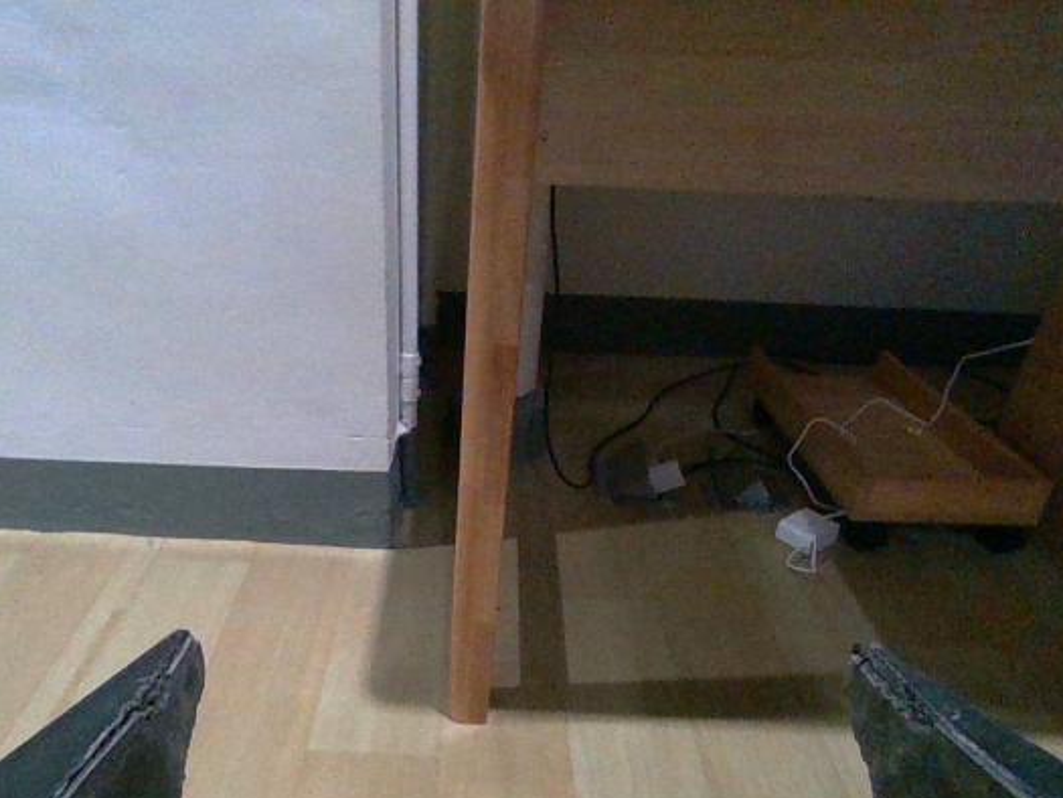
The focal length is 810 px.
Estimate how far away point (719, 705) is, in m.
0.799
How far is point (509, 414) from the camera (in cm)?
59.7
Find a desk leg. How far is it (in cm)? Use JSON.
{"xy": [484, 406], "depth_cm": 59.4}
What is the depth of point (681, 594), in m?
0.951
